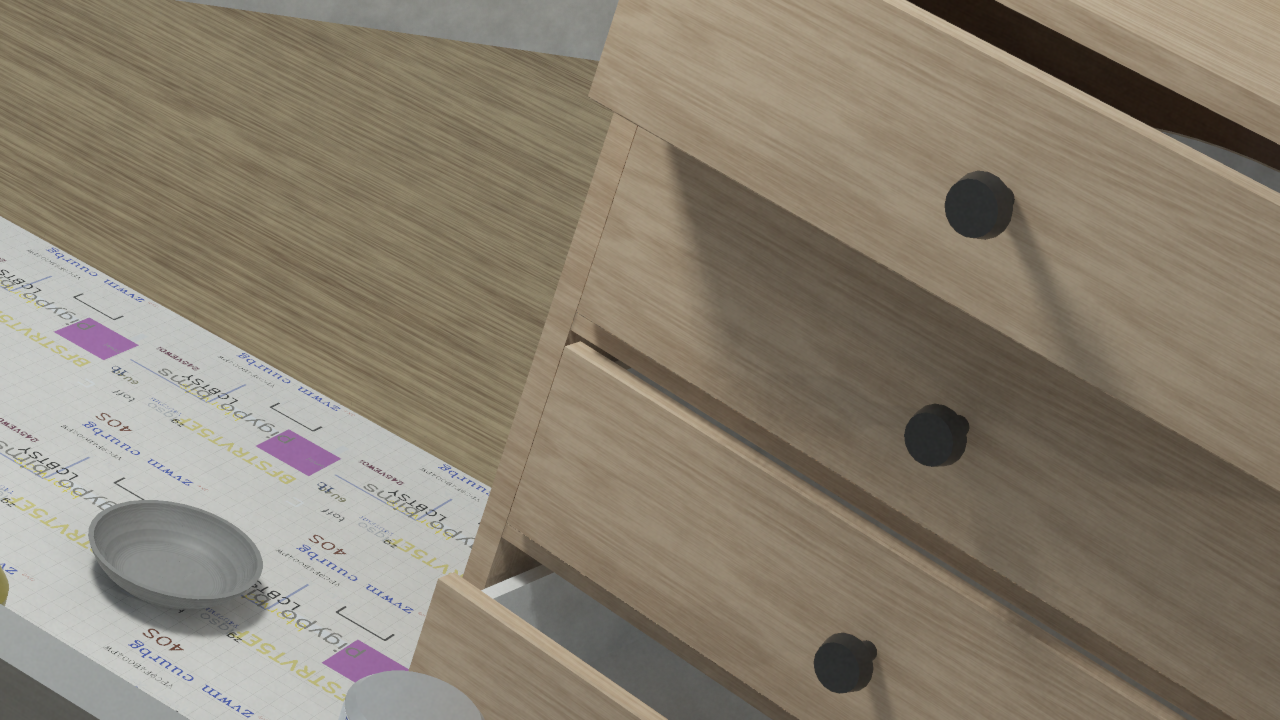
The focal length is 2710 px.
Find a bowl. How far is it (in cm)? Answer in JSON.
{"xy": [174, 554], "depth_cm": 148.2}
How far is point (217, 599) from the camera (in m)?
1.424
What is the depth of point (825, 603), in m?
1.248
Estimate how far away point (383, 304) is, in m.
3.378
